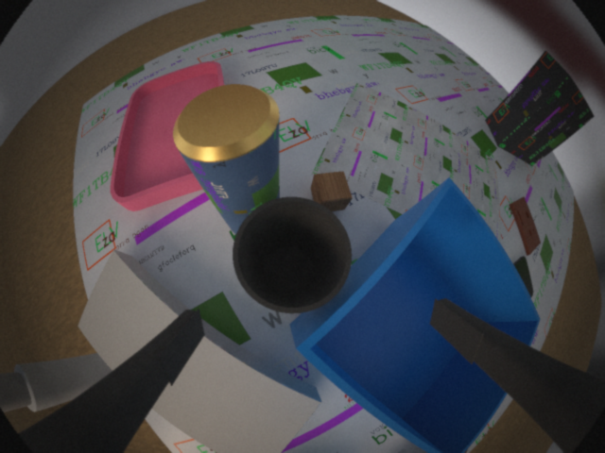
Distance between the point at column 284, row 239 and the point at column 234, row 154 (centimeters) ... 10.8
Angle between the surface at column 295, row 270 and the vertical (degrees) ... 90
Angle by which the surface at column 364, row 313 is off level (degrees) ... 0
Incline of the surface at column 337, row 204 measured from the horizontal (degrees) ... 89
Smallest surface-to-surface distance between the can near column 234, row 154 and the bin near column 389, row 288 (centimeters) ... 7.5
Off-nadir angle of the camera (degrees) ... 19
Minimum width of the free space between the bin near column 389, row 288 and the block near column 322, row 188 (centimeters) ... 4.5
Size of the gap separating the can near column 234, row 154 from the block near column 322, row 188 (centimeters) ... 3.6
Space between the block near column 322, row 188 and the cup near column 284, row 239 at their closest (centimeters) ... 3.5
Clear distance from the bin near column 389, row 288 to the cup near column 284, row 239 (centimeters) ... 0.5
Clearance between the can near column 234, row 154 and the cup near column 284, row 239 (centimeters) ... 0.7
